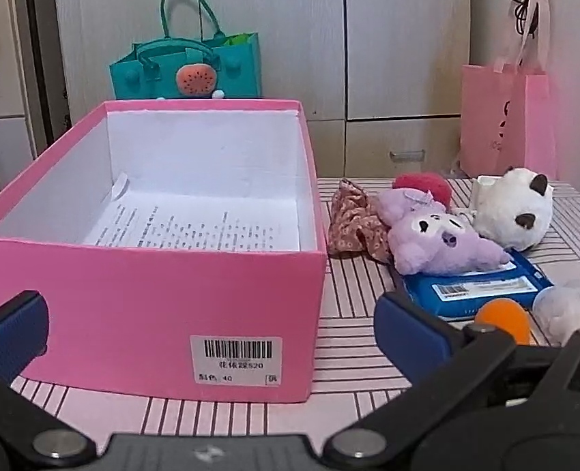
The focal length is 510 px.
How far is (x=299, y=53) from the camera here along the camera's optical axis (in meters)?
1.178

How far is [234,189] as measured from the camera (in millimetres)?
535

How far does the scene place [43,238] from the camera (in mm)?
353

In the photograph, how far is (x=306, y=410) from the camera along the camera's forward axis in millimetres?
296

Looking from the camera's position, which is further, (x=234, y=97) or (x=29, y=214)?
(x=234, y=97)

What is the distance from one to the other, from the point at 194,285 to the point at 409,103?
3.773 ft

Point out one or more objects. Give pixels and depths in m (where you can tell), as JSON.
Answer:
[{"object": "orange sponge egg", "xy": [503, 320]}, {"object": "open pink box", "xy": [145, 309], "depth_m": 0.258}, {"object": "blue wipes pack", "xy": [483, 285], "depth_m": 0.384}, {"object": "purple plush", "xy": [439, 244], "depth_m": 0.376}, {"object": "white plush", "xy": [514, 210], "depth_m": 0.426}, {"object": "floral scrunchie", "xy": [353, 217], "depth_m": 0.445}]

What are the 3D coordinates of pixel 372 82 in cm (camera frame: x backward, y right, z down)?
(-123.8, 21.5, -38.0)

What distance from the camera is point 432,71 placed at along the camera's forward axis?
4.085 ft

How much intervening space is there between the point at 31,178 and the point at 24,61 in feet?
3.624

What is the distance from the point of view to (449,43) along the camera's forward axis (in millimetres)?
1215

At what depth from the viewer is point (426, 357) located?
11.2cm

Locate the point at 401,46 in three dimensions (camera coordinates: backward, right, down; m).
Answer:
(-1.202, 0.293, -0.463)

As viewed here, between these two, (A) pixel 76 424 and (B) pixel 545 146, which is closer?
(A) pixel 76 424

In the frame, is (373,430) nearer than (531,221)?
Yes

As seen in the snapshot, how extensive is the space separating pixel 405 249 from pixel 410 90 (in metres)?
0.999

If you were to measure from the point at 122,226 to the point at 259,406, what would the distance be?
0.255m

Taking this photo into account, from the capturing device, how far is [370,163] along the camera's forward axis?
134.9 cm
